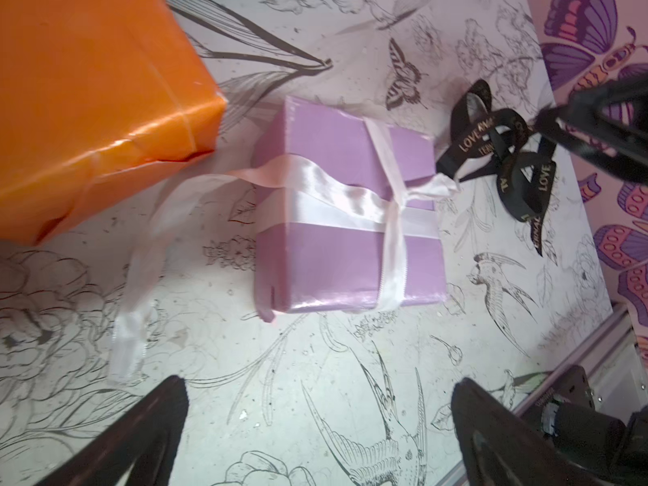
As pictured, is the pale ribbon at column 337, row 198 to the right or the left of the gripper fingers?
Right

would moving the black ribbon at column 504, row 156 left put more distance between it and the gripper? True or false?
False

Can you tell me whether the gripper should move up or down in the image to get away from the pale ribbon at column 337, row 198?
Down

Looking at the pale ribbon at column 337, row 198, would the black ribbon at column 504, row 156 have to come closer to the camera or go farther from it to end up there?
Closer

